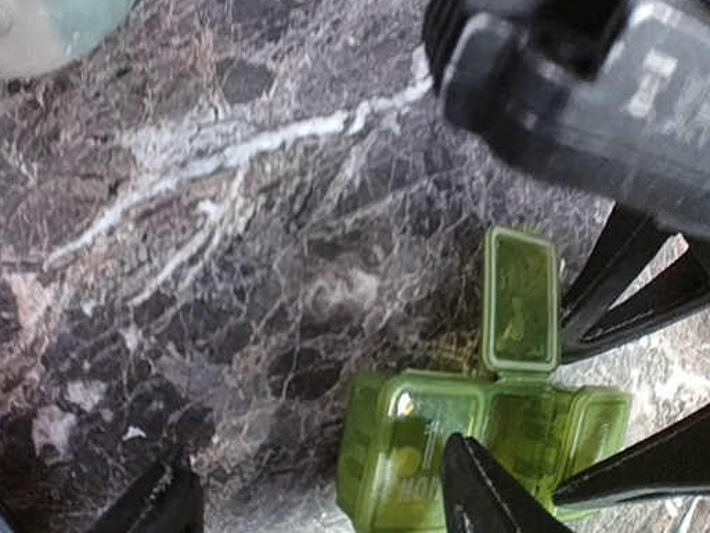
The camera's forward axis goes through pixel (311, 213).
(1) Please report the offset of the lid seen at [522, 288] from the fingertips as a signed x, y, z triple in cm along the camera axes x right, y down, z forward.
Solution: (5.5, -3.4, 2.7)
